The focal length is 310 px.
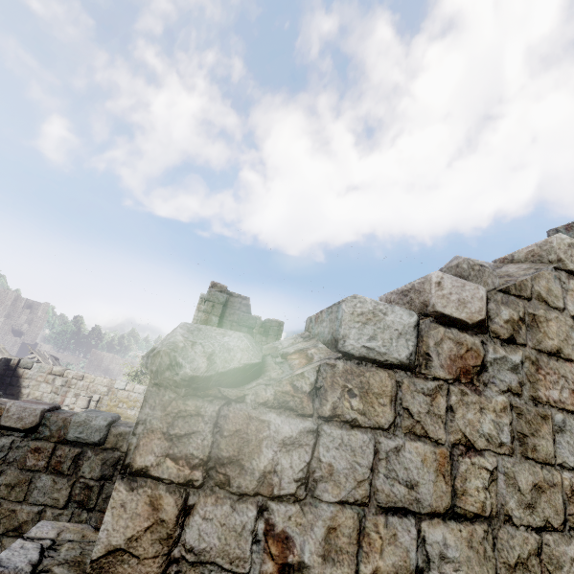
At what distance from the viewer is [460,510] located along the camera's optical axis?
232cm

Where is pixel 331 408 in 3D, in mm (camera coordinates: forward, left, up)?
(2192, -309, -863)

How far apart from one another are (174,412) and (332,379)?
1.08 metres

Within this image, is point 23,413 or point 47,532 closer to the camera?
point 47,532

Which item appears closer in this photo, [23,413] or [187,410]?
[187,410]

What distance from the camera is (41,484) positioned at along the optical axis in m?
5.37

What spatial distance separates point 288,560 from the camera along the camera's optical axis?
1.88m

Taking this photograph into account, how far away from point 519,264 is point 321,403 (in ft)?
10.4

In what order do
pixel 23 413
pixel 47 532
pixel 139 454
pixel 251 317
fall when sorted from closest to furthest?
1. pixel 139 454
2. pixel 47 532
3. pixel 23 413
4. pixel 251 317

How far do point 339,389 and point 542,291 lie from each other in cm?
251

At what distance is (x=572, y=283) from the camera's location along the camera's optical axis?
336 centimetres

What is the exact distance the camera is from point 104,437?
5.80 meters

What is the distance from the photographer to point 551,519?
2.54 metres

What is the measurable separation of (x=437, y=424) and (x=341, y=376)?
34.8 inches

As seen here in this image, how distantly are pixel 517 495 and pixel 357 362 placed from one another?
5.55 feet

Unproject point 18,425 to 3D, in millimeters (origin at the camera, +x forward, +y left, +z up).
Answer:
(5433, 4780, -2485)

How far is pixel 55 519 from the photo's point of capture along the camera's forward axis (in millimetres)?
5305

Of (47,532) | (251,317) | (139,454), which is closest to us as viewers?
(139,454)

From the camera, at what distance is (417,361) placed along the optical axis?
2.51 m

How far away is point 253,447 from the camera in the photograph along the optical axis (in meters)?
1.97

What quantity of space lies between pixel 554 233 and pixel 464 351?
3.39 m

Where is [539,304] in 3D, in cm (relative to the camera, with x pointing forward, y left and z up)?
(312, -253, -18)

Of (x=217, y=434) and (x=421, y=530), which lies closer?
(x=217, y=434)
